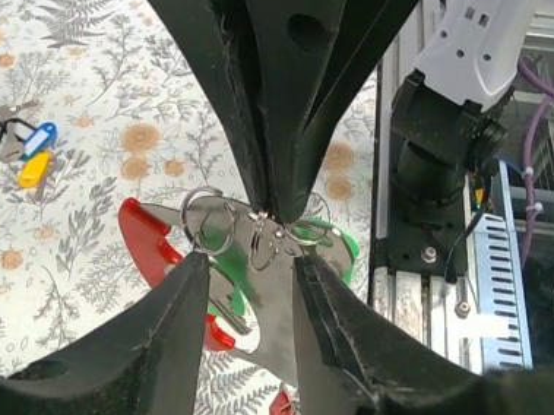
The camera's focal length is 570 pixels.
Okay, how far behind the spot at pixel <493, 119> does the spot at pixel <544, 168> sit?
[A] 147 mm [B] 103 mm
[A] 147 mm
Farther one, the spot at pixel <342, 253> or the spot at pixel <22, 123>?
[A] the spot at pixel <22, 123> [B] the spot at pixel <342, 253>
[A] the spot at pixel <22, 123>
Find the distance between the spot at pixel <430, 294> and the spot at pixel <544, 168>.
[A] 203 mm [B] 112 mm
[A] 203 mm
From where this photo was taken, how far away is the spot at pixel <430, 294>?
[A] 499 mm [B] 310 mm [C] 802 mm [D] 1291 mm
[A] 499 mm
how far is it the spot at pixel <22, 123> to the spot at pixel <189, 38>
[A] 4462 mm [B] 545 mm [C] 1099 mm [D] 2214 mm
[B] 545 mm
